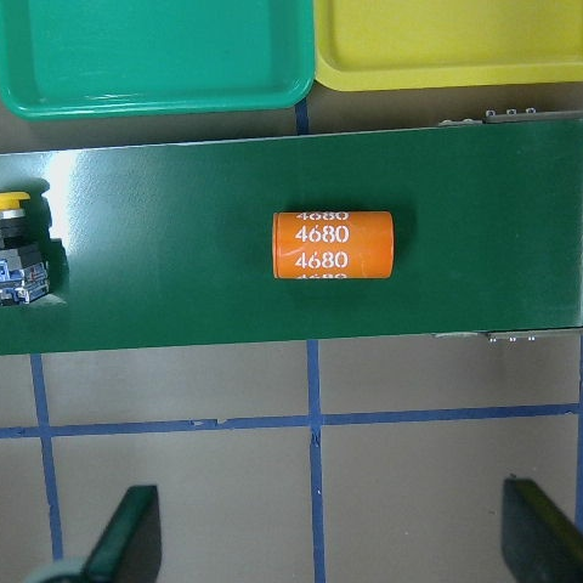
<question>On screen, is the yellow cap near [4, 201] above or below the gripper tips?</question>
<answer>above</answer>
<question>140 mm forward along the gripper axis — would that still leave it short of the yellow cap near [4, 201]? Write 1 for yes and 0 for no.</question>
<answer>1</answer>
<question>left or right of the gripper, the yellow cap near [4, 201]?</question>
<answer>left</answer>
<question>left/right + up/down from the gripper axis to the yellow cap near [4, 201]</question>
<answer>left by 209 mm / up by 95 mm</answer>
